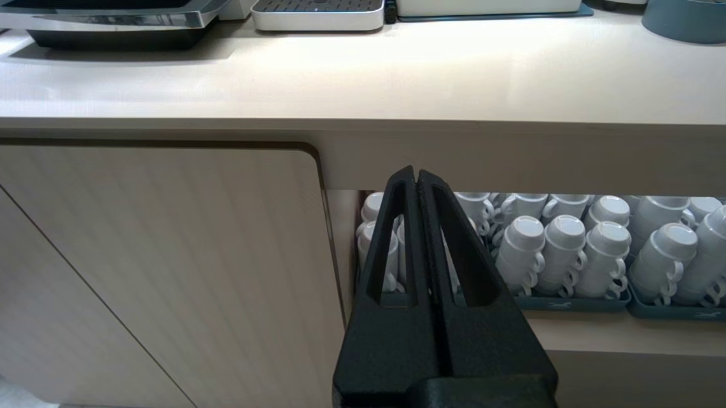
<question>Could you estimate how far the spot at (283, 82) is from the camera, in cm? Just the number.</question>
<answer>49.1</answer>
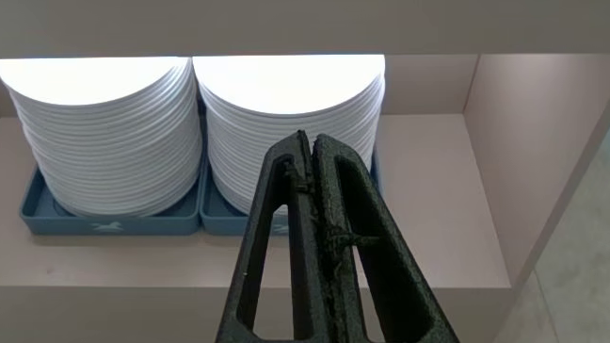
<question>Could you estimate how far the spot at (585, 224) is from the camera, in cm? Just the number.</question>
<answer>142.2</answer>
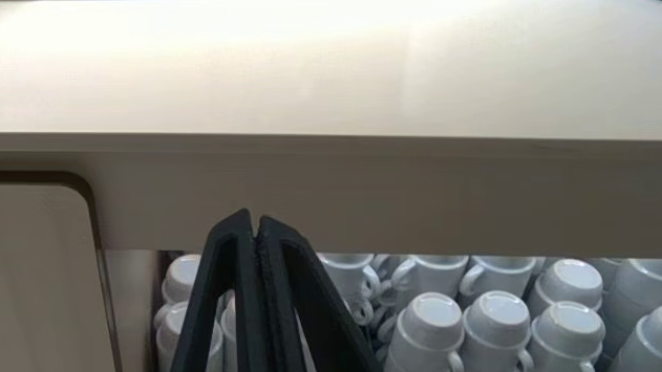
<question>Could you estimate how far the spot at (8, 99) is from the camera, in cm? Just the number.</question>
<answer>44.4</answer>
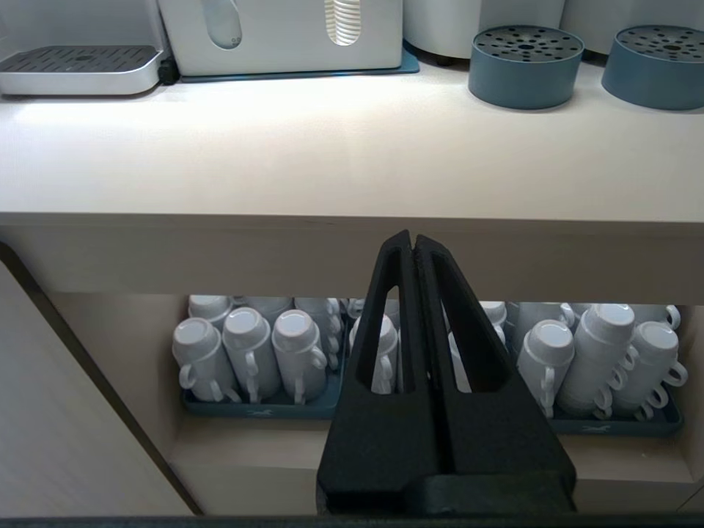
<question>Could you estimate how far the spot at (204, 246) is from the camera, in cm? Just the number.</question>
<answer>41.7</answer>
